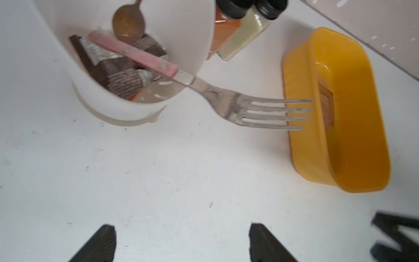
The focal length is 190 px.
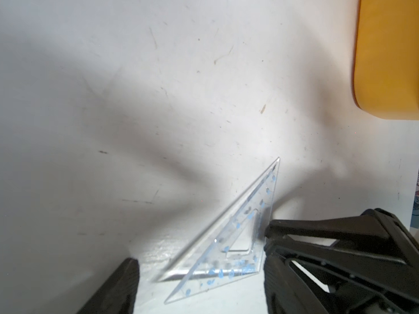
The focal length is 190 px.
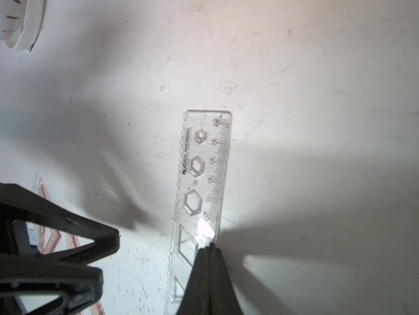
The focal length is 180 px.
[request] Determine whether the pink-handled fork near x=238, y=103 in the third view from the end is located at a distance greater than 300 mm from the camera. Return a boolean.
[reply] False
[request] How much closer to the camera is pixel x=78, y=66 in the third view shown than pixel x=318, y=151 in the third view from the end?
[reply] 122 mm
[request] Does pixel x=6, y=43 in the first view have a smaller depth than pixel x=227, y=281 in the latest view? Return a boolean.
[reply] False
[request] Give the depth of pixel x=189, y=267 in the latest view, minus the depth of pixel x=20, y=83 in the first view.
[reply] -63 mm
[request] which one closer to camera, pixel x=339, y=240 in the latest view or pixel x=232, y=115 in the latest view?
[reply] Pixel x=339, y=240 in the latest view
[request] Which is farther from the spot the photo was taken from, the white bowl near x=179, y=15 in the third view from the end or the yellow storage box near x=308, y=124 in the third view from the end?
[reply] The yellow storage box
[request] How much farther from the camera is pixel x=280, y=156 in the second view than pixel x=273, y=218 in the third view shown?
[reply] 75 mm
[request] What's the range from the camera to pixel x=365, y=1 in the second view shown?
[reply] 220 mm
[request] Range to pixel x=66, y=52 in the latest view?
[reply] 184 mm
